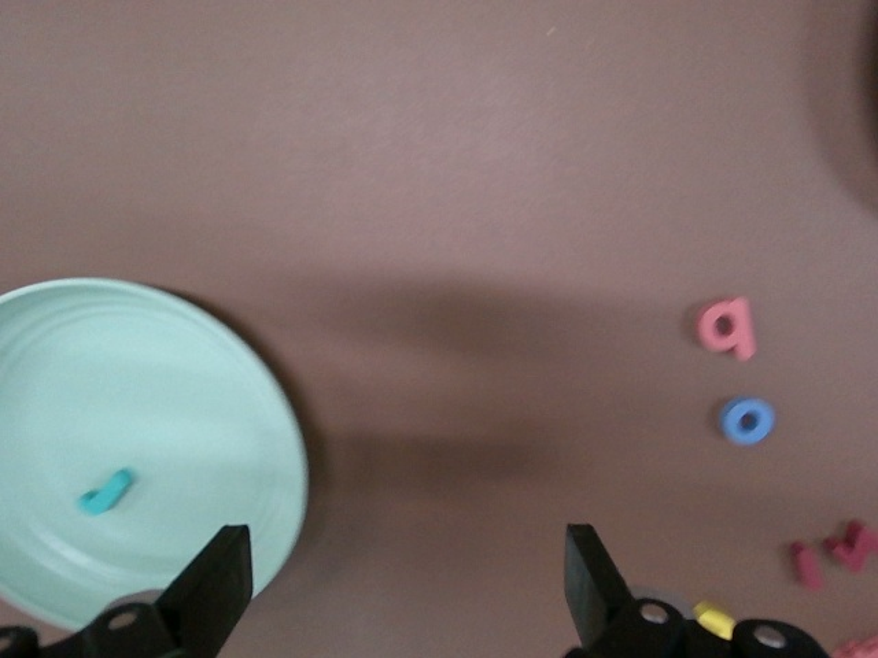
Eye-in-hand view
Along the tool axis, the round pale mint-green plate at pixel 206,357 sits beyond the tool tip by 11.3 centimeters.
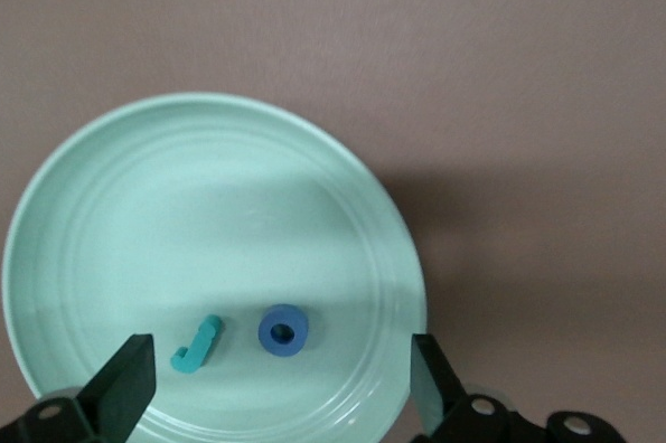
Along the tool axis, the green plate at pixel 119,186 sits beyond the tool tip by 5.0 centimeters.
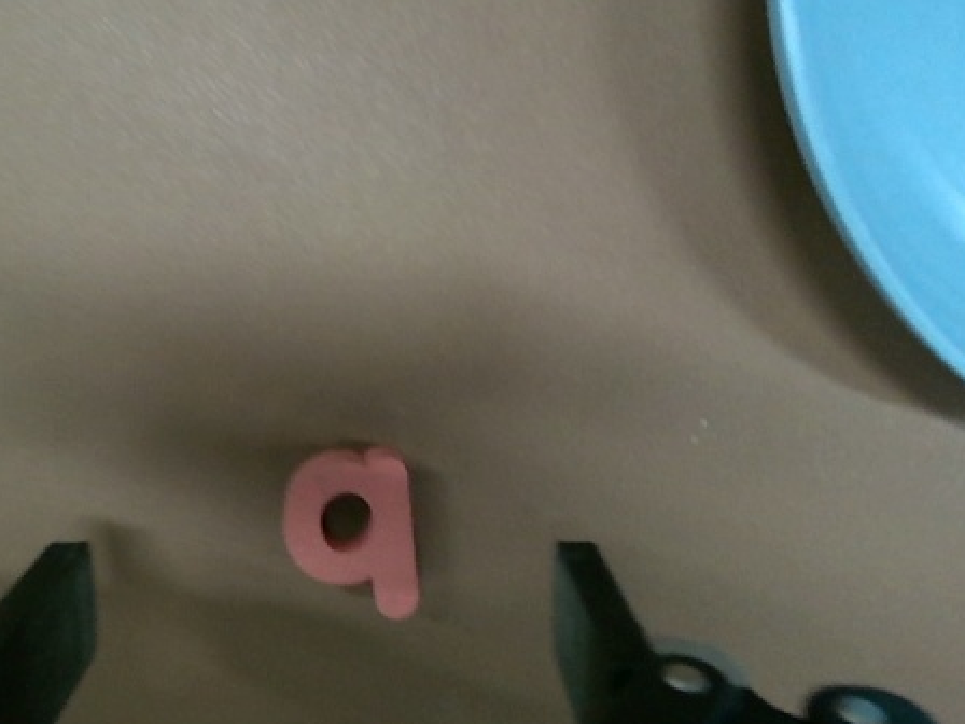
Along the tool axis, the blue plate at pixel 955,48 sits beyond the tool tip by 1.5 centimeters.
